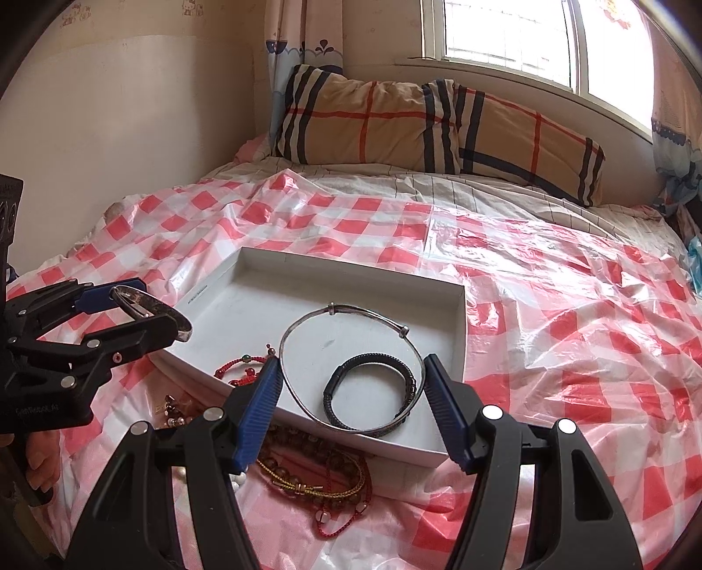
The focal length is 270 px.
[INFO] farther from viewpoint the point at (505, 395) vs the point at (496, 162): The point at (496, 162)
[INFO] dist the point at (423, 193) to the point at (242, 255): 0.487 metres
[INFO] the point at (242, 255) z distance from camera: 0.344 metres
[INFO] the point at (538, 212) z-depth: 0.537 metres
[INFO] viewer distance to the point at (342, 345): 0.257 metres
